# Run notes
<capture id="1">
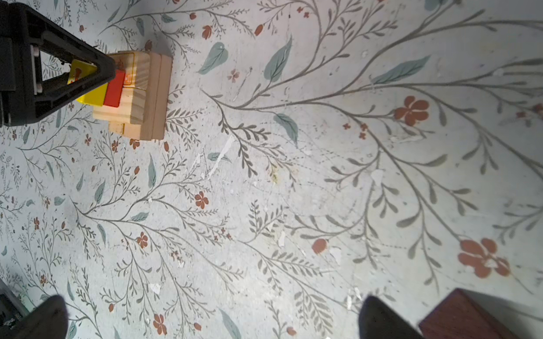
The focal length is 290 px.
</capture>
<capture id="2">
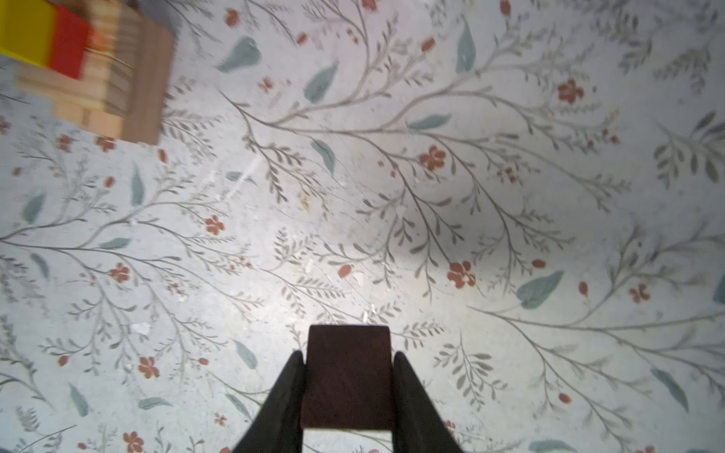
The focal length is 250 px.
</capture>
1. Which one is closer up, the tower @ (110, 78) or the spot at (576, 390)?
tower @ (110, 78)
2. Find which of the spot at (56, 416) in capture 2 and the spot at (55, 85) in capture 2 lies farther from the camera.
spot at (56, 416) in capture 2
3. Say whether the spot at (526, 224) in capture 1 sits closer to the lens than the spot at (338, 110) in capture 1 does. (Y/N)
Y
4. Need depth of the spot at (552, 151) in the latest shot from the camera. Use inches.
6.4
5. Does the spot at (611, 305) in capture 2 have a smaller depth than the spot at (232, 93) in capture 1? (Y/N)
Y
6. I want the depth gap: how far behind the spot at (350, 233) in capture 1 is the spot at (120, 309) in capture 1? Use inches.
4.0
